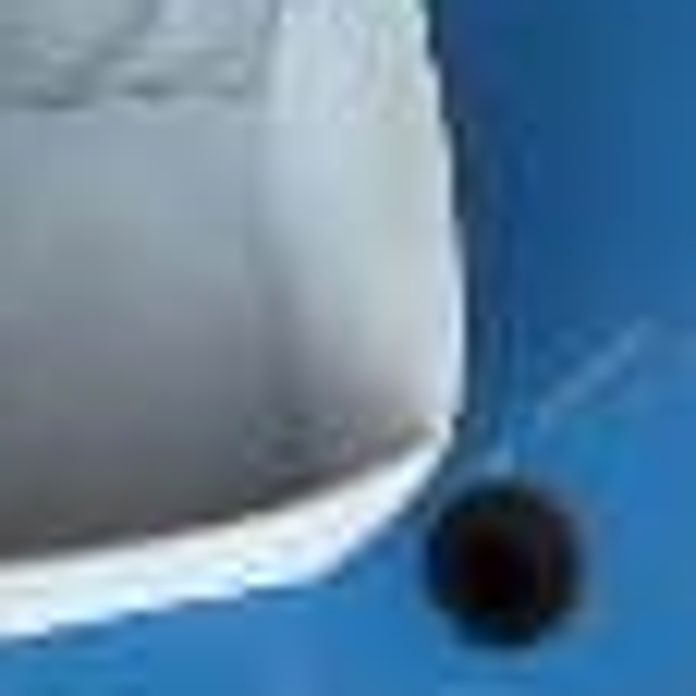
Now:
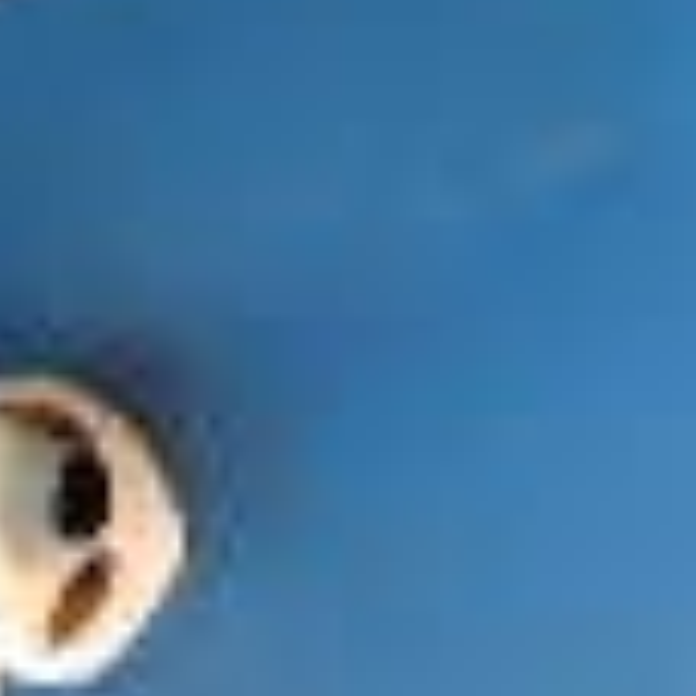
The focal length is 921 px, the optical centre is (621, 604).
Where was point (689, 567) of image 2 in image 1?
out of view
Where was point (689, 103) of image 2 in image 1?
out of view
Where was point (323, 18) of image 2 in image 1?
out of view
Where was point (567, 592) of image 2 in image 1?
out of view
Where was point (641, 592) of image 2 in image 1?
out of view
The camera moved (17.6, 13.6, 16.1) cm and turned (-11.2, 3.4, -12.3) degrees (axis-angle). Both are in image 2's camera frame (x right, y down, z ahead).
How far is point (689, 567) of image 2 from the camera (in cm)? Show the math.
Match in image 1: out of view, so can't triangulate
Estimated depth ~ 42.2 cm
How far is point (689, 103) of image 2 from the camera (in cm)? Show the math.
Match in image 1: out of view, so can't triangulate
Estimated depth ~ 38.5 cm
